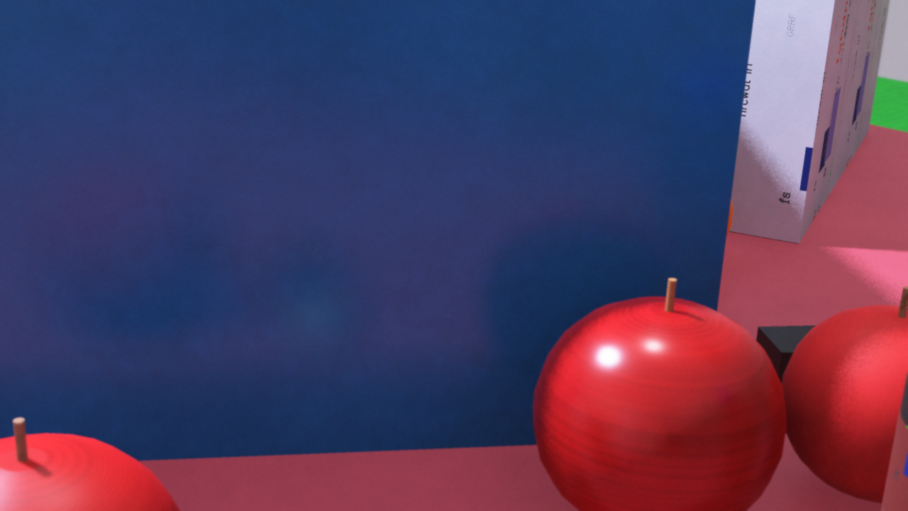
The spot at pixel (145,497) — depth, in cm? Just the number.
28.8
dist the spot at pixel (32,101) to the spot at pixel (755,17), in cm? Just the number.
38.9
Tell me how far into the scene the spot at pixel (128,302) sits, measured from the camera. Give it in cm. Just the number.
39.9
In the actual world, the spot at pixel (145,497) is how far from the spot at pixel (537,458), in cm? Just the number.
17.7
